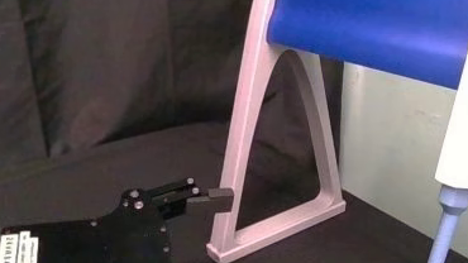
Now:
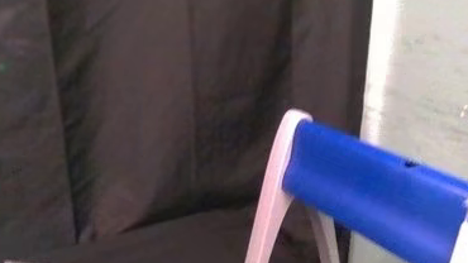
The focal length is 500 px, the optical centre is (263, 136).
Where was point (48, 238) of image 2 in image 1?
[16, 150]
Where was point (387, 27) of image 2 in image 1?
out of view
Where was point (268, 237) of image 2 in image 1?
[254, 100]
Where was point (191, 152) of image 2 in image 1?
[167, 56]
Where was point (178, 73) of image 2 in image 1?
out of view
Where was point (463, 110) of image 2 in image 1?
hidden
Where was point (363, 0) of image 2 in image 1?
out of view
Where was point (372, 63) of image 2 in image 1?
out of view
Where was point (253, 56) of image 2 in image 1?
out of view
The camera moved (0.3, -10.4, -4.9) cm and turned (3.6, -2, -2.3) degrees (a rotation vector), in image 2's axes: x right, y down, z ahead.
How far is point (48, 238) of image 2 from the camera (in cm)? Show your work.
Match in image 1: (16, 150)
Lens distortion: small
Without the rotation = (16, 150) rotated by (-3.6, 2, 2.3) degrees = (36, 172)
Shift in y = 172 − 238 = -66 px
Pixels from centre = 172 − 136 = 36 px
Depth = (focal length × move down − pixels from centre × move ahead) / shift = (500 × (-10.4) − 36 × (-4.9)) / (-66) = (-5200 − (-176.4)) / (-66) = -5023.6 / (-66) = 76.1 cm
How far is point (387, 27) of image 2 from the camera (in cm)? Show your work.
Match in image 1: out of view, so can't triangulate
Estimated depth ≈ 89.6 cm
